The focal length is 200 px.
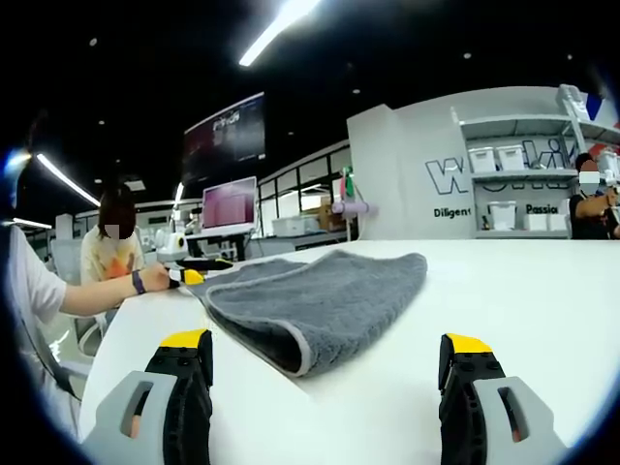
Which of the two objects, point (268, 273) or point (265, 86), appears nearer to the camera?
point (268, 273)

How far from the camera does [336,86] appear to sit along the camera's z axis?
2.142m

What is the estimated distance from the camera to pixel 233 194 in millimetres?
943

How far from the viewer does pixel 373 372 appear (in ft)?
0.442

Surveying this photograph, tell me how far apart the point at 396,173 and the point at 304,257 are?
229.3cm

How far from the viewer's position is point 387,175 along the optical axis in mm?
2634

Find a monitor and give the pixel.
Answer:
(227, 208)

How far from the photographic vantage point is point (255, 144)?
0.791 metres

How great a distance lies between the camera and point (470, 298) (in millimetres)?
226

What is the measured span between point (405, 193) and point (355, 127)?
4.354ft

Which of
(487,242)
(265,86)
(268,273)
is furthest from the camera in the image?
(265,86)

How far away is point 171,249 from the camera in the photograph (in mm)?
407

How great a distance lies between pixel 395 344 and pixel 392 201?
2716 mm

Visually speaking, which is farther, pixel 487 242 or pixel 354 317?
pixel 487 242

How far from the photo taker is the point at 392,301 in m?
0.237

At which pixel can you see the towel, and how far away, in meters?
[320,300], 0.268 meters

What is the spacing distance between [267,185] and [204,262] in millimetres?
5859

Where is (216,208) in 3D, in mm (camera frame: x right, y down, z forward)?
(-553, -181, 963)

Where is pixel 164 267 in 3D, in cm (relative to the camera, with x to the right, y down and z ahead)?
(-39.0, 6.1, 39.3)

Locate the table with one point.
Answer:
(542,291)
